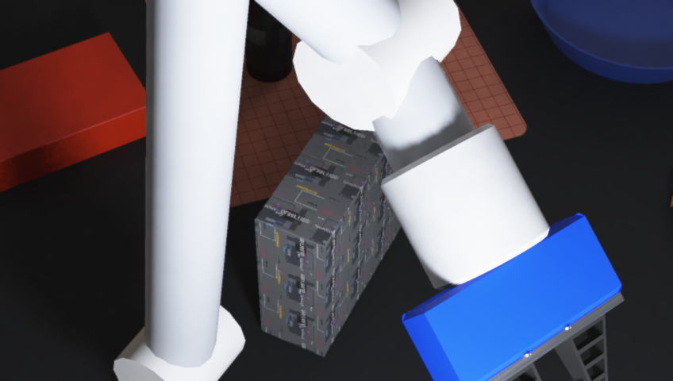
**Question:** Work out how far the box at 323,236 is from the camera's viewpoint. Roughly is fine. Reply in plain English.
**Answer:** The depth at the box at 323,236 is 1.0m.

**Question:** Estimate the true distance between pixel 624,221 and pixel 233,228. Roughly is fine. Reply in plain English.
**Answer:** The distance separating pixel 624,221 and pixel 233,228 is roughly 0.4m.

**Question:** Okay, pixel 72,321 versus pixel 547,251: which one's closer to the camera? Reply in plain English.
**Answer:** Depth-wise, of pixel 72,321 and pixel 547,251, the nearer is pixel 547,251.

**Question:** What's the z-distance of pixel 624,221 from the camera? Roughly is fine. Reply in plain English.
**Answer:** The photo places pixel 624,221 at a depth of 1.3m.

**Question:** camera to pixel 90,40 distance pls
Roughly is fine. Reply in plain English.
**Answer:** The range from the camera to pixel 90,40 is 1.4m.

